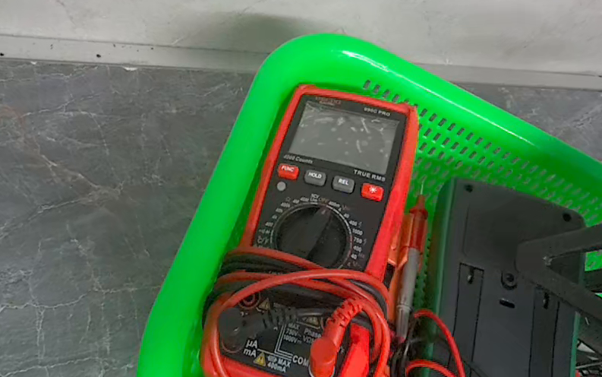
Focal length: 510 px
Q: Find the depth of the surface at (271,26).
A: Around 41.7cm.
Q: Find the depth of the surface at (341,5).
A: Around 41.6cm.
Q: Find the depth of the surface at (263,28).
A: Around 41.7cm.
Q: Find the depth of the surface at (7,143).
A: Around 31.8cm.
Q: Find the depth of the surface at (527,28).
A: Around 50.1cm.
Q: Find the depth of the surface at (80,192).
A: Around 32.2cm.
